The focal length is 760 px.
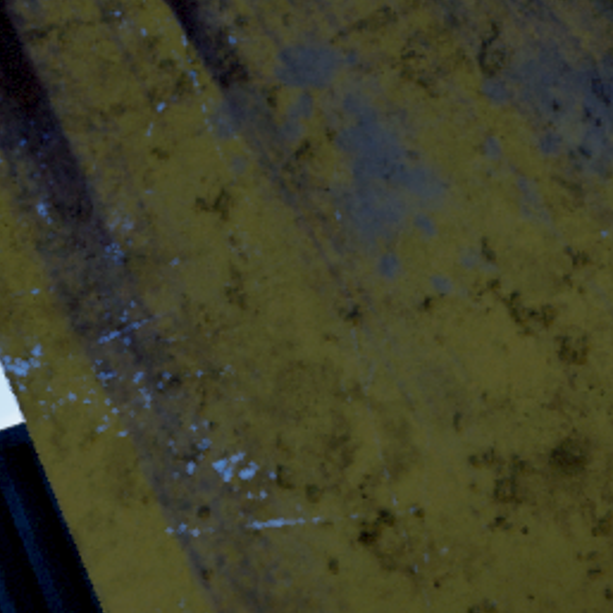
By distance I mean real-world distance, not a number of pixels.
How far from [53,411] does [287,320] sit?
0.69 feet

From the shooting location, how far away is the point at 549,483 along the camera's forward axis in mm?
623

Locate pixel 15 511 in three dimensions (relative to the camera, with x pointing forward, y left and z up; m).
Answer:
(4.55, 1.82, -1.28)

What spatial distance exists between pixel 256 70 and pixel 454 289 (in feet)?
0.93

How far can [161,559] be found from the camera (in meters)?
0.57

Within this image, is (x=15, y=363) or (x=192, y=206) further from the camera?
(x=192, y=206)

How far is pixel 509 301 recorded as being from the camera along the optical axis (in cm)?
68

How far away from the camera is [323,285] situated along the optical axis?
67cm

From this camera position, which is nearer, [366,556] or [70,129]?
[366,556]

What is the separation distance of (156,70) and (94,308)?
0.82 feet

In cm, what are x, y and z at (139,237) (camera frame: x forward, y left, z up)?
(67, 15, 6)

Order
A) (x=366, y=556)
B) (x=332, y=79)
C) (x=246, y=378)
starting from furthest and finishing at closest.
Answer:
(x=332, y=79)
(x=246, y=378)
(x=366, y=556)

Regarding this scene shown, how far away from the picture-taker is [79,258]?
655mm

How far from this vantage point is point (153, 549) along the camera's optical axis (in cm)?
57

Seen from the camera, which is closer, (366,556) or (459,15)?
(366,556)

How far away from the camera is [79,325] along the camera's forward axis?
0.63 meters

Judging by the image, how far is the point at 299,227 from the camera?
0.69 meters

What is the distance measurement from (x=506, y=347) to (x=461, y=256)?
9 centimetres

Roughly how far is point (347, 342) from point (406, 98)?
0.25 metres

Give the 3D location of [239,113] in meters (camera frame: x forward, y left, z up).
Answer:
(0.72, 0.07, 0.18)

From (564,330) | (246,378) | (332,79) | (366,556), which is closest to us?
(366,556)

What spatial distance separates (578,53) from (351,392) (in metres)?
0.41

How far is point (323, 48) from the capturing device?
76 cm
